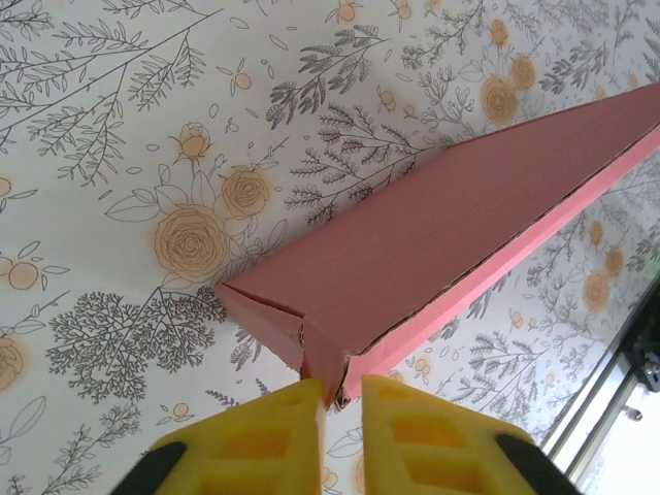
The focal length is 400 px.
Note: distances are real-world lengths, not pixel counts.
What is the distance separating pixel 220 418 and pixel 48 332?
16.8 centimetres

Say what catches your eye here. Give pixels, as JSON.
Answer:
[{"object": "box", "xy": [432, 237]}]

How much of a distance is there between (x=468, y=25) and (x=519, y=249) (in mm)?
261

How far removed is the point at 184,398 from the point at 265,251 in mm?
93

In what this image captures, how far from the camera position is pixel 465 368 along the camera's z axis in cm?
30.4

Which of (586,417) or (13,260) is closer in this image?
(13,260)

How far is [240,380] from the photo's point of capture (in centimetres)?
23.1

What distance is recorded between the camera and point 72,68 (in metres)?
0.197

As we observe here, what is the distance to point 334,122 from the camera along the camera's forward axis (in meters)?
0.259

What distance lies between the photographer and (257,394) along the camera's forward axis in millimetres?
235

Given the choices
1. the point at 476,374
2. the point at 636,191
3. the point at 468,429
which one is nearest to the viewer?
the point at 468,429

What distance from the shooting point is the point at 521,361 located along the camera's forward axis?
329 mm

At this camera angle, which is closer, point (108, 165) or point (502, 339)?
point (108, 165)

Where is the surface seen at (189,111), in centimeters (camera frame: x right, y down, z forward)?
(-8.0, -7.5, 22.1)

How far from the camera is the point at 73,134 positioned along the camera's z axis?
19.7 cm

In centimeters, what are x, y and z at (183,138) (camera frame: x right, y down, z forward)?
(-8.2, -6.0, 21.9)

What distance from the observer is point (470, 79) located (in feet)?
1.014

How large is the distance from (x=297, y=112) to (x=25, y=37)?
13.8cm
